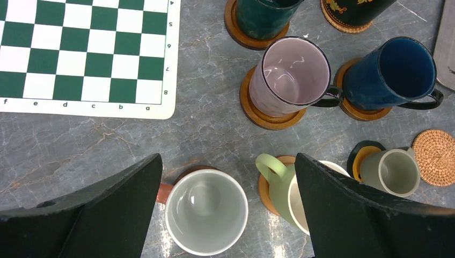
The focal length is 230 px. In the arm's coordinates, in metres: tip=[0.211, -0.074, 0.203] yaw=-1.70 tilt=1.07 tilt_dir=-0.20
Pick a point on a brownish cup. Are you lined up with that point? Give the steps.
Brownish cup: pixel (205, 212)
Spot straight below the gripper: (211, 166)
Error right in the image ≈ -0.008 m
Error up in the image ≈ -0.062 m
Image right, in the arm's axes = (cos(yaw), sin(yaw)) = (cos(-1.70), sin(-1.70)) = (-0.129, -0.992)
Image up, in the arm's axes = (-sin(yaw), cos(yaw)) = (0.992, -0.129)
Move = error right × image right + error up × image up = -0.008 × (-0.129, -0.992) + (-0.062) × (0.992, -0.129) = (-0.060, 0.016) m
Goal = tip + move = (0.211, -0.074) + (-0.060, 0.016) = (0.151, -0.058) m
Length of the move = √((-0.060)² + 0.016²) = 0.062 m
Lined up (within 0.02 m)? 0.062 ≥ 0.02, so no
